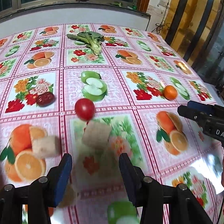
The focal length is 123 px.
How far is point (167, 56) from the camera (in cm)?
38.0
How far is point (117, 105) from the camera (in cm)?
20.7
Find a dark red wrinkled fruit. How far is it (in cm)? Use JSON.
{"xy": [45, 99], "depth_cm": 17.9}
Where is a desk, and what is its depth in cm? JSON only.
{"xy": [141, 121], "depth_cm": 19.5}
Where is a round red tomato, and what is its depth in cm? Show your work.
Location: (85, 109)
Edges: (85, 98), (85, 121)
Apparent span = 121 - 98 = 23 px
Actual span ≈ 3.3 cm
Distance = focal length · actual span / apparent span = 123 · 3.3 / 23 = 17.6 cm
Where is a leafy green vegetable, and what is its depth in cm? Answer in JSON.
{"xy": [90, 41], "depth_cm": 29.4}
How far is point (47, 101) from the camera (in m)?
0.183
